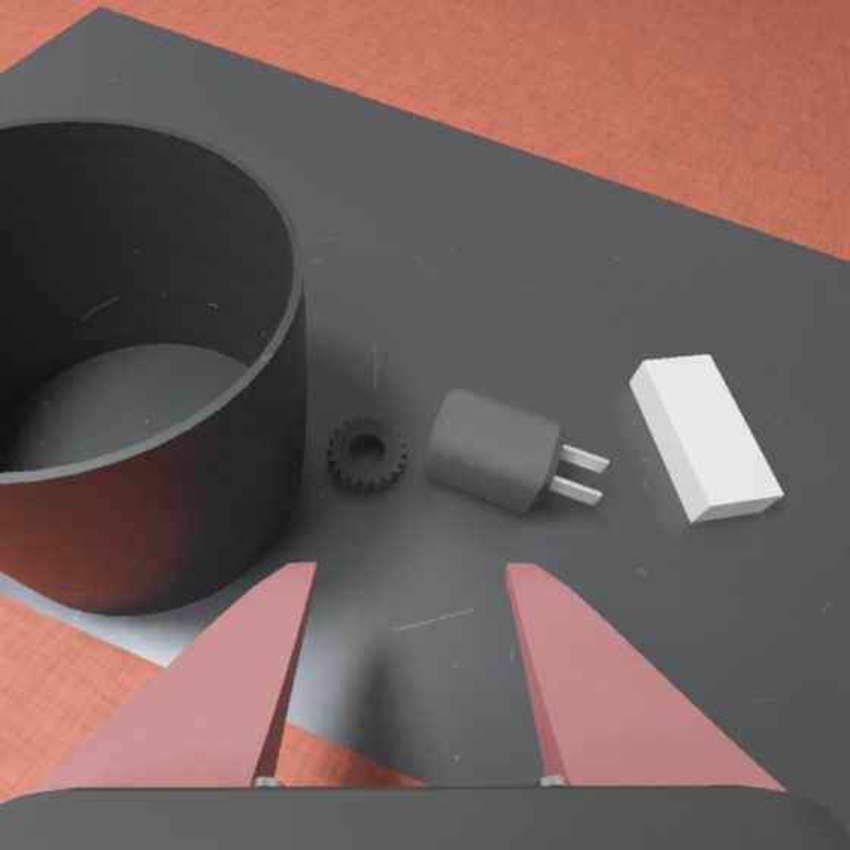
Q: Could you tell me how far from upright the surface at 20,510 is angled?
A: 0°
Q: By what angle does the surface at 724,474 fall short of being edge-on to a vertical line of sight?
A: 90°
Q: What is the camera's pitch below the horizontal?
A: 57°
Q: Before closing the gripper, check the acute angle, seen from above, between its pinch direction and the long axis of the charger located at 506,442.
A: 20°
